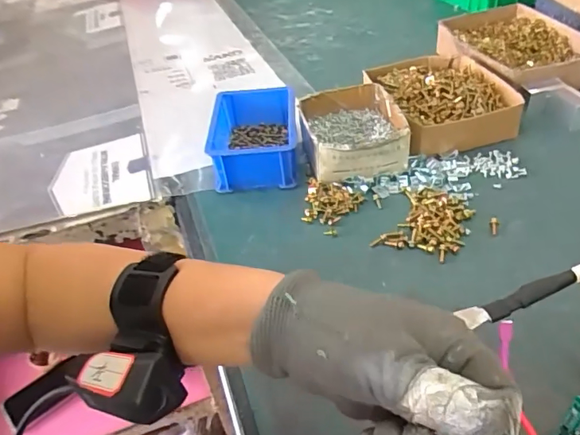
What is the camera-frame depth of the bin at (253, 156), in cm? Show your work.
Edges: (250, 89), (250, 190)
True span parallel to the image plane ≈ 11.8 cm
Span in pixels = 190 - 89 = 101 px
Focal length ≈ 490 px
Distance = focal length × true span / span in pixels = 490 × 11.8 / 101 = 57.2 cm
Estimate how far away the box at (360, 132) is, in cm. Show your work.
Edges: (301, 132), (410, 132)
True span parallel to the image plane ≈ 12.7 cm
Span in pixels = 410 - 301 = 109 px
Distance = focal length × true span / span in pixels = 490 × 12.7 / 109 = 57.1 cm
